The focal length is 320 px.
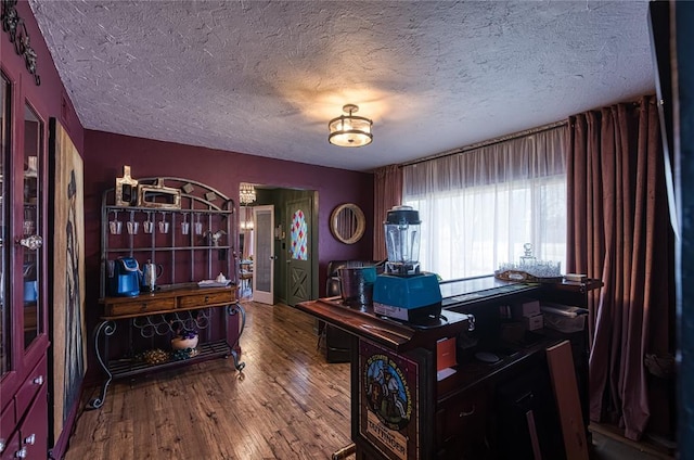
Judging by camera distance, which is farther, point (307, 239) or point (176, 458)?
point (307, 239)

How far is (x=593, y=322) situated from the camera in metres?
2.58

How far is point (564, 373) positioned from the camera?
1.89m

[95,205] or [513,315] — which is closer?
[513,315]

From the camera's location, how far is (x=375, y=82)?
205 centimetres

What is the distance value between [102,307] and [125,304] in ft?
1.51

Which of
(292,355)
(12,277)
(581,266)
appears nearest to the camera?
(12,277)

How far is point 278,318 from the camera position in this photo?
516 cm

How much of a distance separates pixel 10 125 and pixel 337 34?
1.39 metres

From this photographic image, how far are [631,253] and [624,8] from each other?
5.80 ft

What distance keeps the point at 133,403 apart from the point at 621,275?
4038mm

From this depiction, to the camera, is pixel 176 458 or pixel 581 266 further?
pixel 581 266

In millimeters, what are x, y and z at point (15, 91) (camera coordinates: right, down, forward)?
(-1269, -530, 1224)

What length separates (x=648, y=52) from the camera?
5.69 feet

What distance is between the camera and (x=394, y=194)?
15.0 ft

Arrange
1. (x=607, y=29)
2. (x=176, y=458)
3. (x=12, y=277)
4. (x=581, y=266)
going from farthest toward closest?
(x=581, y=266)
(x=176, y=458)
(x=607, y=29)
(x=12, y=277)

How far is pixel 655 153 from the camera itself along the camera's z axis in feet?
7.34

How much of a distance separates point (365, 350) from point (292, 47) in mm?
1613

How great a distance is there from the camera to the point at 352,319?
4.61 ft

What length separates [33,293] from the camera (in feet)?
4.90

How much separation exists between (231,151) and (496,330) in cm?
328

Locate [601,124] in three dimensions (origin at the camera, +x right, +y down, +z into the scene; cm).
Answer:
(203, -84, 255)

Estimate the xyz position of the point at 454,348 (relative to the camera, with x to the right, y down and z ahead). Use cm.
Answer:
(57, 62, 168)
